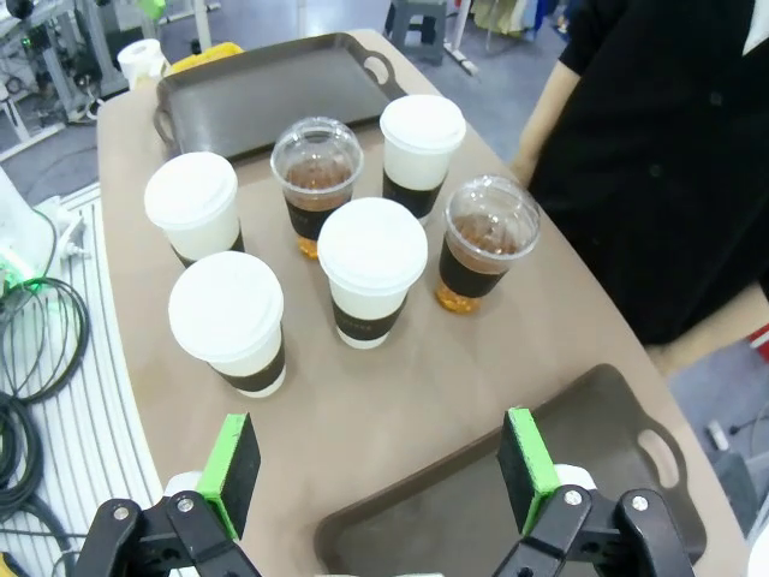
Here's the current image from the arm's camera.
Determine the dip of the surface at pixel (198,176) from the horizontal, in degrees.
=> 5
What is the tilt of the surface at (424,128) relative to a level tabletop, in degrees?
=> 6
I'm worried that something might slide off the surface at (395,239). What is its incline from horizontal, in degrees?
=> 4
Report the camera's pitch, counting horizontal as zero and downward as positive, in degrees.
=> 60
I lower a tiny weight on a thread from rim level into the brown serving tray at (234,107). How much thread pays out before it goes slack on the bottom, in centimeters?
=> 2.5
